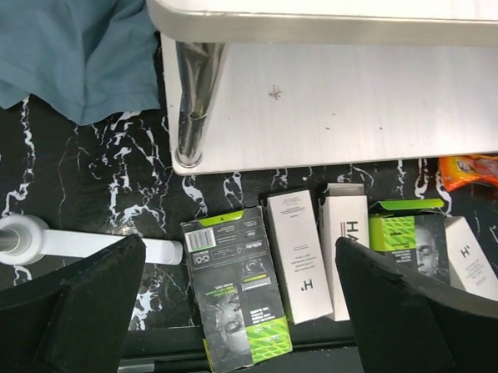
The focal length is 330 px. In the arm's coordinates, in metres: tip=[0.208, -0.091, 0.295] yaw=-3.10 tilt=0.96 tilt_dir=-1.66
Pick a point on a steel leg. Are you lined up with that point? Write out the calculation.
Steel leg: pixel (199, 58)
Where the gripper would land if lowered straight down: (204, 236)
Gap right in the picture ≈ -0.023 m
Gap up in the picture ≈ 0.078 m
Picture right, in the arm's axes = (cos(yaw), sin(yaw)) = (cos(-3.10), sin(-3.10)) = (-0.999, -0.042)
Picture up, in the arm's axes = (-sin(yaw), cos(yaw)) = (0.042, -0.999)
Move = gap right · picture right + gap up · picture up = -0.023 · (-0.999, -0.042) + 0.078 · (0.042, -0.999) = (0.026, -0.077) m
Goal = tip + move = (0.208, -0.091) + (0.026, -0.077) = (0.234, -0.168) m
Length of the move = √(0.026² + (-0.077)²) = 0.081 m
Lined up (within 0.02 m)? 0.081 ≥ 0.02, so no
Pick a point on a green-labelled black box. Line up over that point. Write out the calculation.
Green-labelled black box: pixel (407, 229)
Where the gripper would land if lowered straight down: (204, 236)
Gap right in the picture ≈ 0.267 m
Gap up in the picture ≈ 0.013 m
Picture right, in the arm's axes = (cos(yaw), sin(yaw)) = (cos(-3.10), sin(-3.10)) = (-0.999, -0.042)
Picture up, in the arm's axes = (-sin(yaw), cos(yaw)) = (0.042, -0.999)
Move = gap right · picture right + gap up · picture up = 0.267 · (-0.999, -0.042) + 0.013 · (0.042, -0.999) = (-0.266, -0.024) m
Goal = tip + move = (0.208, -0.091) + (-0.266, -0.024) = (-0.058, -0.115) m
Length of the move = √((-0.266)² + (-0.024)²) = 0.267 m
Already lined up (within 0.02 m)? 0.267 ≥ 0.02, so no
